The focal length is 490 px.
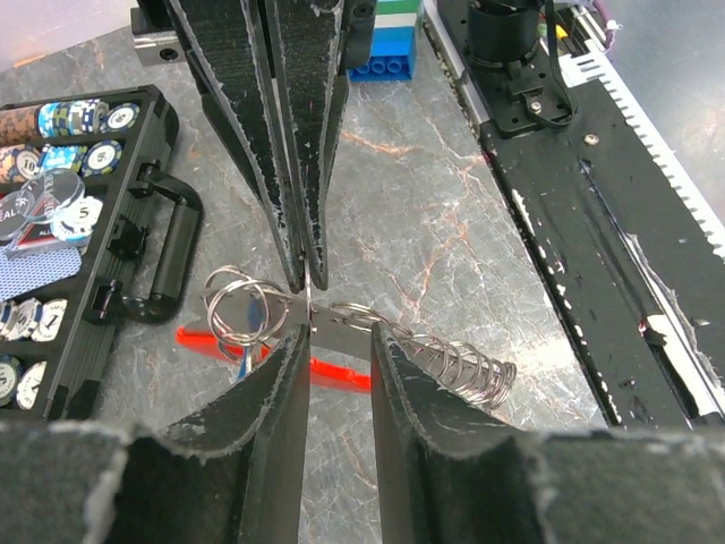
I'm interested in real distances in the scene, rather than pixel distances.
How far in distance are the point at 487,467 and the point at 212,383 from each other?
0.375 metres

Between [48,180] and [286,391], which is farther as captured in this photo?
[48,180]

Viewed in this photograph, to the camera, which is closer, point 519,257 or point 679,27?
point 519,257

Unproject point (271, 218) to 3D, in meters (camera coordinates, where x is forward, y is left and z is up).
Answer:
(0.134, 0.025, 0.015)

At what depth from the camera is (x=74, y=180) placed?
1.390ft

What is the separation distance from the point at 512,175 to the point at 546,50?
0.134 metres

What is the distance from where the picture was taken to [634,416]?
32.3 centimetres

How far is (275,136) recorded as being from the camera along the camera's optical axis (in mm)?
123

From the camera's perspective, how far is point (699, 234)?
364 millimetres

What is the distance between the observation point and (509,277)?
0.381m

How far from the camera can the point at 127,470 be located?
0.033 metres

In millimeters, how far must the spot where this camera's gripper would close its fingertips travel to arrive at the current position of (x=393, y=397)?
59

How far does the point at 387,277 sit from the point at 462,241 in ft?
0.220

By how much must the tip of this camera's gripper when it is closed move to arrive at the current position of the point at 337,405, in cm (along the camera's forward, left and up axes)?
(21.2, 1.2, -7.9)

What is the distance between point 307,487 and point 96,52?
59.0 cm

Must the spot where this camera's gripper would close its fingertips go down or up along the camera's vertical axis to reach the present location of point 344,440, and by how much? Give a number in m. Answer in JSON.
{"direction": "down", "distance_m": 0.101}

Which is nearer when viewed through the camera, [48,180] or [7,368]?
[7,368]

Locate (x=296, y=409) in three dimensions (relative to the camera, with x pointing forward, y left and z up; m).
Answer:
(0.107, 0.015, -0.030)

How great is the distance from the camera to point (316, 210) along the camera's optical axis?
13.3 centimetres

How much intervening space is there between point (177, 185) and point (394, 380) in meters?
0.397

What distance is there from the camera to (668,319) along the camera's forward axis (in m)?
0.345

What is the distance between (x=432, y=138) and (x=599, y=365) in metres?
0.238

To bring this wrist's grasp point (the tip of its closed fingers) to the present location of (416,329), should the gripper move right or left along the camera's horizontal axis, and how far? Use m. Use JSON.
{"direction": "right", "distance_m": 0.048}

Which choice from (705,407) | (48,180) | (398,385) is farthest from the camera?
(48,180)

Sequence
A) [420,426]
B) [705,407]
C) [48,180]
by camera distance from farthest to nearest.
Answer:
[48,180]
[705,407]
[420,426]

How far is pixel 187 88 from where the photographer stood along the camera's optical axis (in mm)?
544

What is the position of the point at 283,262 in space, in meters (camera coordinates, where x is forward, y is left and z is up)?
(0.139, 0.023, 0.003)
